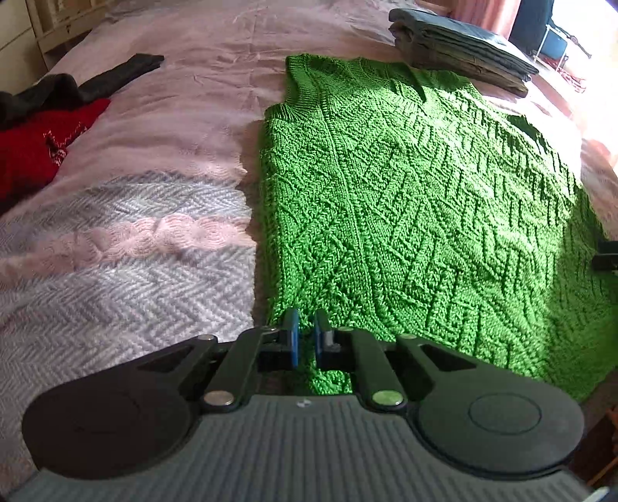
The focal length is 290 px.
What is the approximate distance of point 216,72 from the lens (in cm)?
38.7

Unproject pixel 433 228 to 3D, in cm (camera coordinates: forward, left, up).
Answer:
(21.4, -10.4, 1.6)

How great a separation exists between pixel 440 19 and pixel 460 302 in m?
0.671

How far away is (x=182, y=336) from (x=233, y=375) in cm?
9.4

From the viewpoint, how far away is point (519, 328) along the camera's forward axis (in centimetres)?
14.8

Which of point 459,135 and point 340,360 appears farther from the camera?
point 459,135

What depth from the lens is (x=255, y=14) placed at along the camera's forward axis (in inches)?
23.32

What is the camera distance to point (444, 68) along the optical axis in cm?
44.2

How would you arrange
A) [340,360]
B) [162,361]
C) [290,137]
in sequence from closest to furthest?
[162,361]
[340,360]
[290,137]

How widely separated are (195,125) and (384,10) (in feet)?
2.804

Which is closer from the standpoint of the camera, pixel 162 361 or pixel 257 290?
pixel 162 361

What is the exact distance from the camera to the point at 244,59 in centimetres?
42.0

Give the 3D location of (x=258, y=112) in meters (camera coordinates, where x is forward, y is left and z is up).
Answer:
(0.326, 0.055, 0.165)

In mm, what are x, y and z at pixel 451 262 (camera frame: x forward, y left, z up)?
(192, -108, -11)

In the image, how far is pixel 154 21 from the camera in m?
0.615

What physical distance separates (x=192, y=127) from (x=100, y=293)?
217 millimetres

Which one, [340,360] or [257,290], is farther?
[257,290]

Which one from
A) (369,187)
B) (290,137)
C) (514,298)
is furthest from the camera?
(290,137)

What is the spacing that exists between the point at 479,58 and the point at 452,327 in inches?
21.75

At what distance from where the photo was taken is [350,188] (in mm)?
237

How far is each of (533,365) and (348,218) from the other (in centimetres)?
17.1

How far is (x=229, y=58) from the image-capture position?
16.58 inches

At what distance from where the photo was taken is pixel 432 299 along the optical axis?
17.2 centimetres
